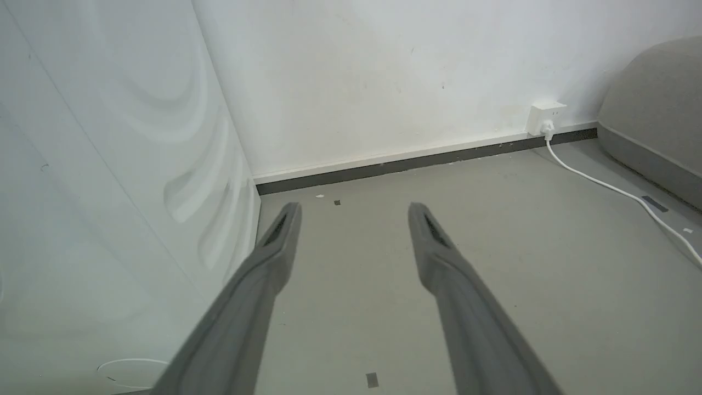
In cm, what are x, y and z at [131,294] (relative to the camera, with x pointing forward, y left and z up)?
(26.7, 22.1, -10.1)

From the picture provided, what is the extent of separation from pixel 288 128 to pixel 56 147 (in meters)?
0.562

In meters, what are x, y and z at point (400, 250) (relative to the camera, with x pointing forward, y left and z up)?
(0.629, -0.121, -0.129)

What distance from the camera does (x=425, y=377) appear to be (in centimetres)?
42.4

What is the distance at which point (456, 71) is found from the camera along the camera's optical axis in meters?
0.717

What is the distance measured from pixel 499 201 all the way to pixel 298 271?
55.8cm

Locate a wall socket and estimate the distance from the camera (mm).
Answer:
(544, 117), 810 mm

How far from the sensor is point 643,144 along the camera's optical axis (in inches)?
26.88

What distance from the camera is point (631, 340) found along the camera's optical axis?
429mm

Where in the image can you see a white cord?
(620, 188)

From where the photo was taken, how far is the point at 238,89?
653mm

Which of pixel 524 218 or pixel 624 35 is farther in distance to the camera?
pixel 624 35

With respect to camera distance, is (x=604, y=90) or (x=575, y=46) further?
(x=604, y=90)

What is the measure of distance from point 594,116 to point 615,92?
0.469 ft

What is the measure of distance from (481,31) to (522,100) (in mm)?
268

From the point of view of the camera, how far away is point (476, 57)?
70.4 cm

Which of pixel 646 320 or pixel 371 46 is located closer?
pixel 646 320

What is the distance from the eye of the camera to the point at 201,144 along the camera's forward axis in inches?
18.05

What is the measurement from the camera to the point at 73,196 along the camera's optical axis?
0.654 ft
